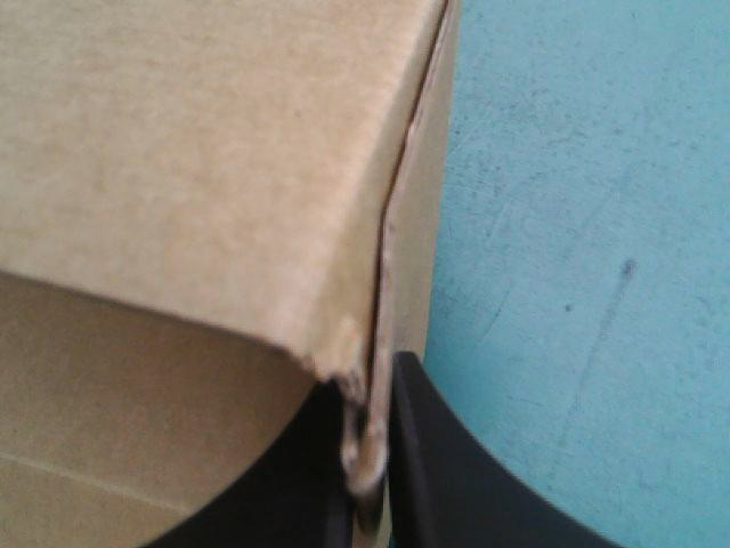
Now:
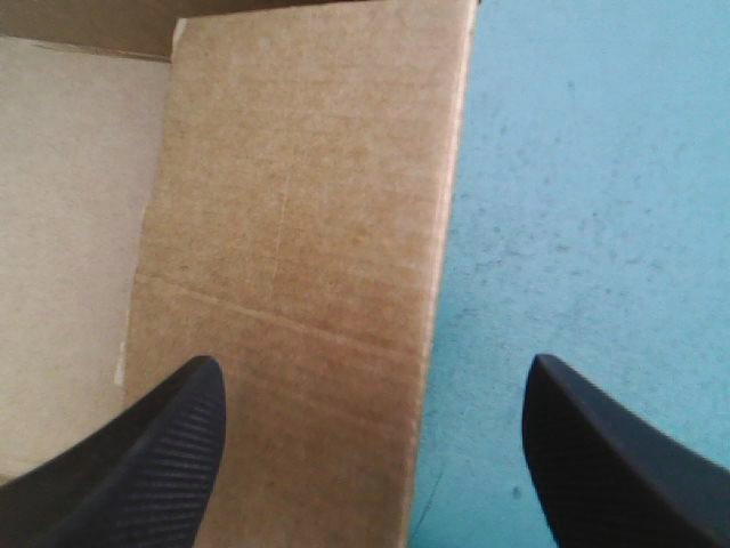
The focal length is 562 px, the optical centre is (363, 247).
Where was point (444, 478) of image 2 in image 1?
[512, 294]
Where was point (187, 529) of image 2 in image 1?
on the gripper
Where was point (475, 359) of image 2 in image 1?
[543, 208]
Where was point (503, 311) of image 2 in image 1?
[567, 173]
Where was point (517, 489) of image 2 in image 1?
[571, 307]
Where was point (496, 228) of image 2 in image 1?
[566, 113]
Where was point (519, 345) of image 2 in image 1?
[579, 199]
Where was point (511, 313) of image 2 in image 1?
[574, 175]
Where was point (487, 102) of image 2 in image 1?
[564, 22]
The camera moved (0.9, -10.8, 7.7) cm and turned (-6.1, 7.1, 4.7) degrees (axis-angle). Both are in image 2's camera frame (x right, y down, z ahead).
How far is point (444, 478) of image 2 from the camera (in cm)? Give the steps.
In image 1: (512, 294)
Lens distortion: small
Corrected for the turn = (512, 294) rotated by (6.1, -7.1, -4.7) degrees = (440, 224)
Parallax in y = 224 - 478 = -254 px
Pixels from centre = 224 - 247 = -23 px
Depth = (focal length · move down - pixels from centre · move ahead) / parallax = (562 · (-10.8) - (-23) · 7.7) / (-254) = (-6069.6 - (-177.1)) / (-254) = -5892.5 / (-254) = 23.2 cm
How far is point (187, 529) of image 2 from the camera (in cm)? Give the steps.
In image 1: it moves with the camera, so can't triangulate
Depth ≈ 10.2 cm
